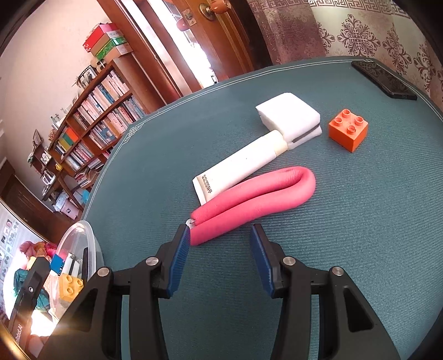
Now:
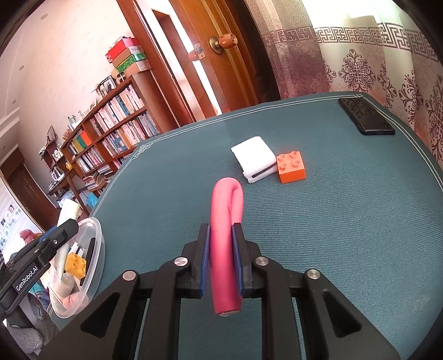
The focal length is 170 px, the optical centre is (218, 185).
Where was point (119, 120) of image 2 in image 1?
[104, 110]
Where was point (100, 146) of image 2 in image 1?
[87, 140]
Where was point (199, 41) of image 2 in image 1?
[189, 7]
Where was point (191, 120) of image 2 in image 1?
[180, 99]
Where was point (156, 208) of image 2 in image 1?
[161, 197]
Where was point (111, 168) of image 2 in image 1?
[101, 161]
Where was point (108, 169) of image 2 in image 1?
[98, 163]
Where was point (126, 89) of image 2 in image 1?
[108, 75]
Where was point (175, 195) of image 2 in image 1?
[184, 177]
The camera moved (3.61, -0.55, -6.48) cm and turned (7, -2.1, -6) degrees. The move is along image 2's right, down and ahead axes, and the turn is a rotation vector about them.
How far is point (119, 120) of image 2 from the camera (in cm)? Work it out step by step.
In image 1: (104, 110)
Lens distortion: too large to triangulate
Depth ~ 122.3 cm
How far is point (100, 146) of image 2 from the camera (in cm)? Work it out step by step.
In image 1: (87, 140)
Lens distortion: too large to triangulate
Depth ~ 139.8 cm
